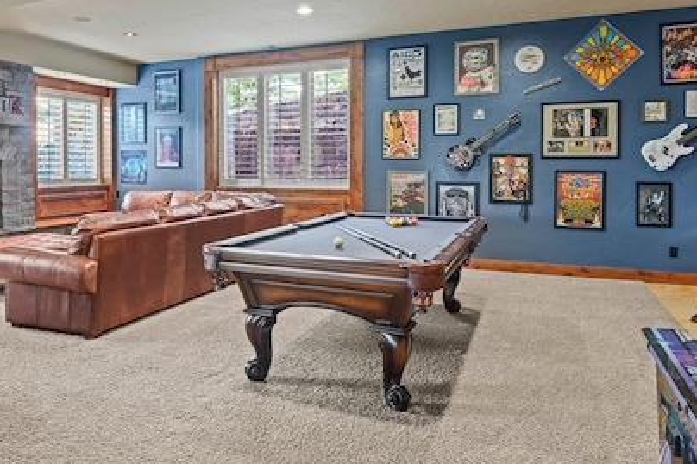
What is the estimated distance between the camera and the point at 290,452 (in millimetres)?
2309

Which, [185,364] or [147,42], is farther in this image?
[147,42]

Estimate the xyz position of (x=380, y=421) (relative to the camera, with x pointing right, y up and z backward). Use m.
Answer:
(0.14, -0.87, -2.61)

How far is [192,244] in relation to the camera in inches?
179

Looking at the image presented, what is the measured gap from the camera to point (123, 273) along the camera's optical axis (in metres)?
3.82

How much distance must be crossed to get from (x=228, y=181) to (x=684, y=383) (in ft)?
22.9

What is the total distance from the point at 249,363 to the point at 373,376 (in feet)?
2.30

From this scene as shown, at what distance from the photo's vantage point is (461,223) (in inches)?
173

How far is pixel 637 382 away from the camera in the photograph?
316cm

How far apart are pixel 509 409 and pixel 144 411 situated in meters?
1.78

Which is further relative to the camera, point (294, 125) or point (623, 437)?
point (294, 125)

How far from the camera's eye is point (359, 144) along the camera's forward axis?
271 inches

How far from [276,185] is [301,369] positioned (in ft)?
15.1

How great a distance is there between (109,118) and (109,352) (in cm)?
599

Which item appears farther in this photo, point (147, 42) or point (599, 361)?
point (147, 42)

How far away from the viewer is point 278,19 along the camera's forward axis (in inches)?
221

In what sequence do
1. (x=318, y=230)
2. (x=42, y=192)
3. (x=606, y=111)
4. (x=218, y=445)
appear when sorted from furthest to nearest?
1. (x=42, y=192)
2. (x=606, y=111)
3. (x=318, y=230)
4. (x=218, y=445)

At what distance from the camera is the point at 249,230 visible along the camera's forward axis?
5442 millimetres

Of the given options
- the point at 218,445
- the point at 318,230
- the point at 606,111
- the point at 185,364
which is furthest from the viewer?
the point at 606,111

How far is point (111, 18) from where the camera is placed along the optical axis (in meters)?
5.36

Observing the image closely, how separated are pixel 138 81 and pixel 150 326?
540cm

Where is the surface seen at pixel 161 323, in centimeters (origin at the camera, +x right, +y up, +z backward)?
(-143, -69, -403)

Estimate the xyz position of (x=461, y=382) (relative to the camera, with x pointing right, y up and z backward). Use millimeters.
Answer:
(605, -811, -3092)
